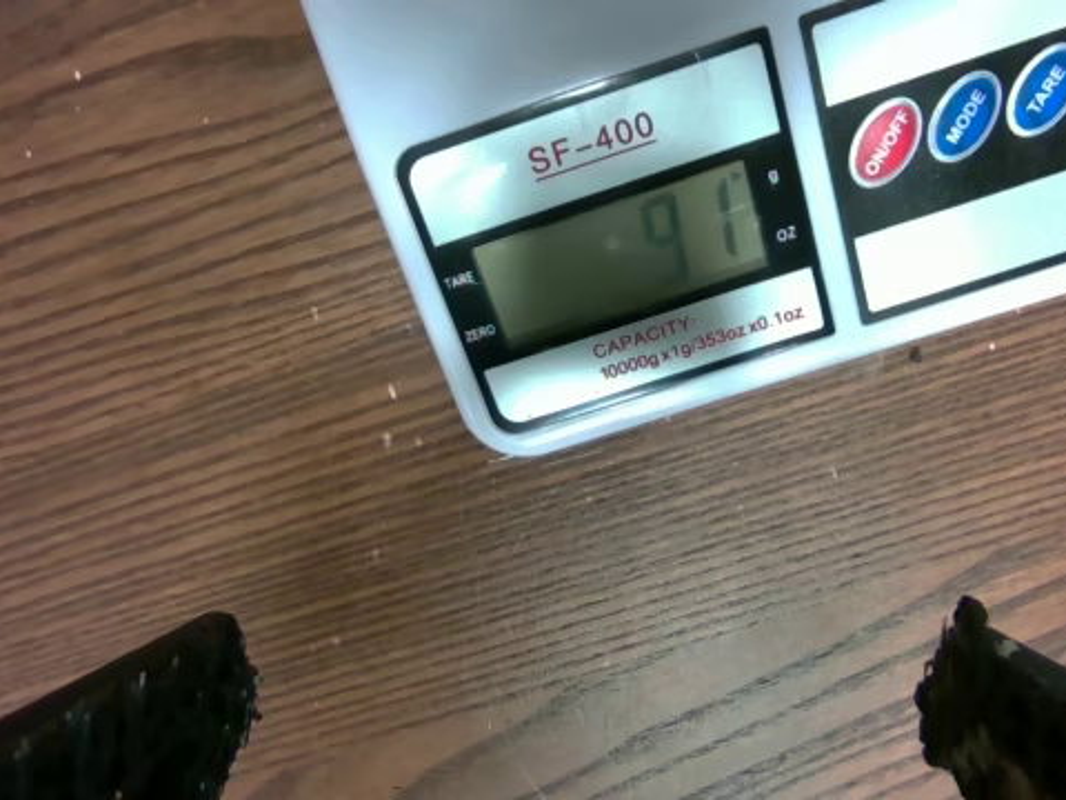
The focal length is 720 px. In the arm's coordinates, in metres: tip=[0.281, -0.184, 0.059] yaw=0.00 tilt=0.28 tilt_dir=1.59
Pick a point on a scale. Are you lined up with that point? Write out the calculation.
Scale: at (718, 192)
Where the gripper would land: (603, 498)
Offset right in the picture ~ 0.020 m
Offset up in the picture ~ 0.064 m
Picture right, in the arm's axes = (cos(yaw), sin(yaw)) = (cos(0.00), sin(0.00)) = (1.000, 0.000)
Picture up, in the arm's axes = (-sin(yaw), cos(yaw)) = (0.000, 1.000)
Move = offset right * picture right + offset up * picture up = 0.020 * (1.000, 0.000) + 0.064 * (0.000, 1.000) = (0.020, 0.064) m
Target = tip + move = (0.281, -0.184) + (0.020, 0.064) = (0.301, -0.120) m
Length of the move = sqrt(0.020**2 + 0.064**2) = 0.067 m
Lined up (within 0.02 m)? 0.067 >= 0.02, so no
